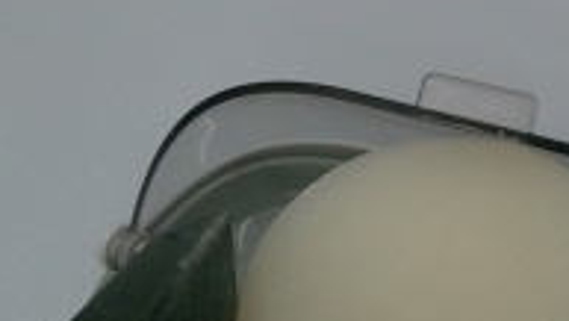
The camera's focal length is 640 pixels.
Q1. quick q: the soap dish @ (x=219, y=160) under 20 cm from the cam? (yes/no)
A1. Yes

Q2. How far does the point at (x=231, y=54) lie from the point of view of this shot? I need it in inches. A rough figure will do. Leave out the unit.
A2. 9

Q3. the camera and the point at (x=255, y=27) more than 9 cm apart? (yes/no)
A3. Yes

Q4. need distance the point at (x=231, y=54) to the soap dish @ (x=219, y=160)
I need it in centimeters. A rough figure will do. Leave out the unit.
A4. 12

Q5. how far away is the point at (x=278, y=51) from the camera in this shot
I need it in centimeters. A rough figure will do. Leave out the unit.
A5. 22

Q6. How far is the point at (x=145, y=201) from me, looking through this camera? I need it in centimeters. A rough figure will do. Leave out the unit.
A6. 12

